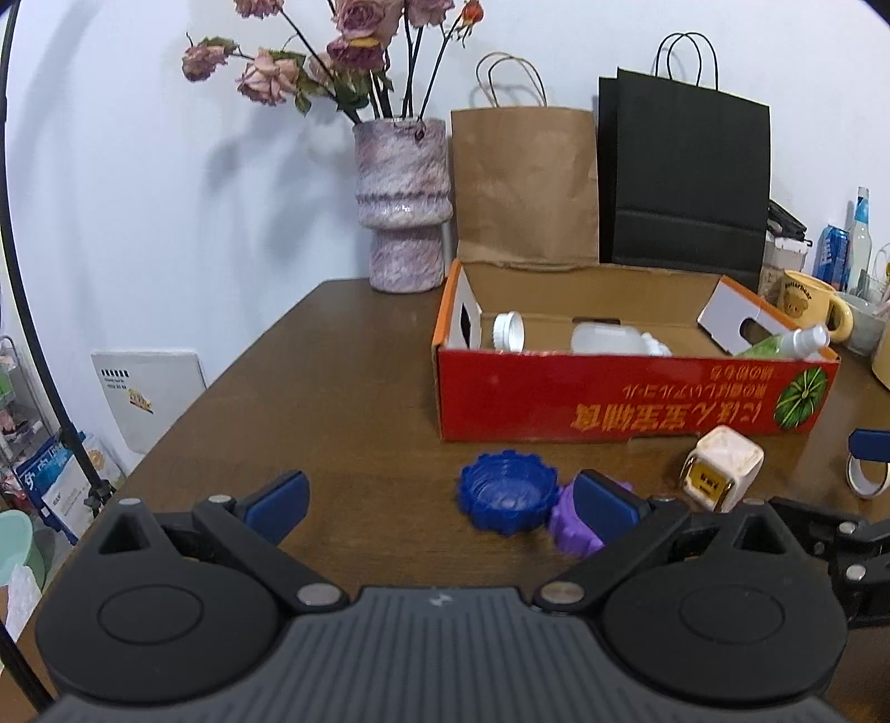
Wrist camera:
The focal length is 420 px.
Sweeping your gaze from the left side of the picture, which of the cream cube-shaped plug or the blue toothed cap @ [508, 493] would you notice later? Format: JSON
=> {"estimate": "the cream cube-shaped plug"}
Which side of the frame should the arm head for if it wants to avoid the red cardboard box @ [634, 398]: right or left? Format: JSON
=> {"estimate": "left"}
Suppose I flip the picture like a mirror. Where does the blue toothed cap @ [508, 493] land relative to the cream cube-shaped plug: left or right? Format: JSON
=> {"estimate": "right"}
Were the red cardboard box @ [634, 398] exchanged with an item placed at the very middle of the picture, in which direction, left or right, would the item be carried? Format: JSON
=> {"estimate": "right"}
